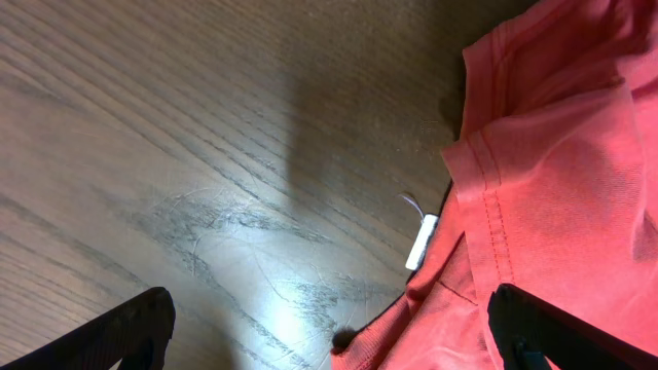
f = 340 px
Is the cloth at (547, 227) located at the right of the gripper, in this picture?
[A] Yes
[B] No

[A]

Along the gripper's pointing direction, how far is the fingertip plane from the cloth?
[A] 2.6 cm
[B] 5.2 cm
[C] 3.7 cm

[B]

